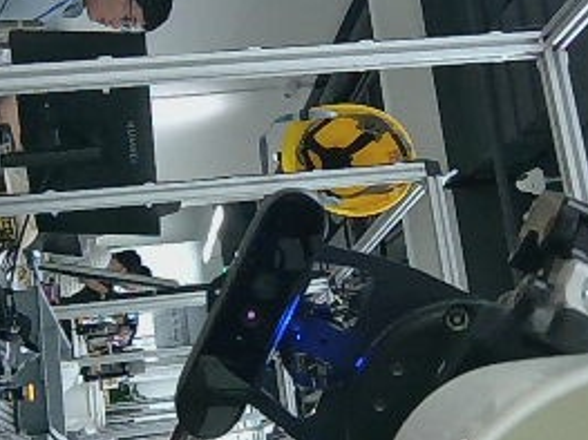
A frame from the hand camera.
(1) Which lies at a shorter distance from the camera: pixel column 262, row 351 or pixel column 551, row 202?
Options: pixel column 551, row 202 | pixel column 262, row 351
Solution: pixel column 551, row 202
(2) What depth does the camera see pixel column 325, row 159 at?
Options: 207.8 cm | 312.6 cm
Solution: 207.8 cm
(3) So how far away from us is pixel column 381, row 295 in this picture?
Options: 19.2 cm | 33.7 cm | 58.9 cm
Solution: 33.7 cm
